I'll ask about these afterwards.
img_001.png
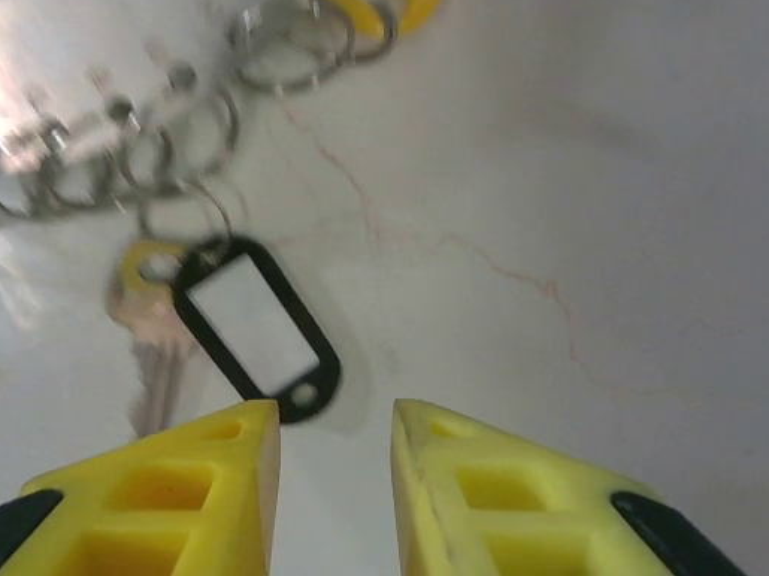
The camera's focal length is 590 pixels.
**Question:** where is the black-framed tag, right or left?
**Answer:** left

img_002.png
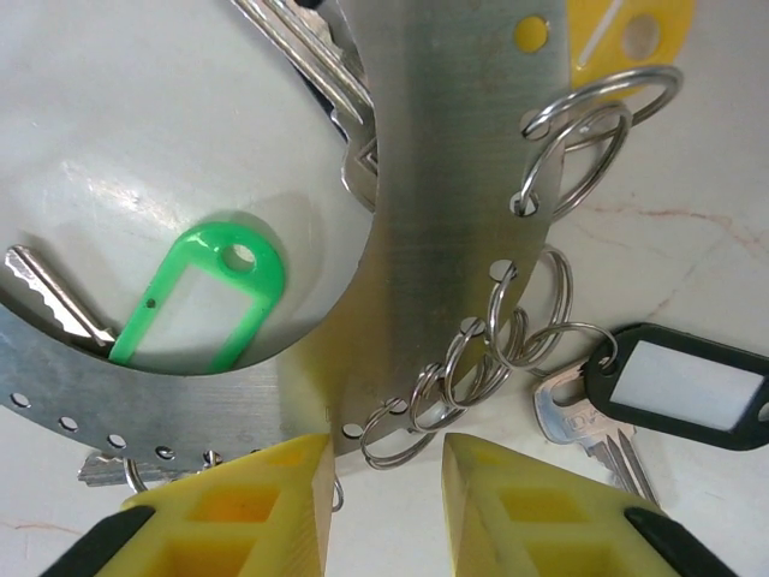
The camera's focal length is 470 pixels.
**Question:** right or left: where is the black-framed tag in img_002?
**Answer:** right

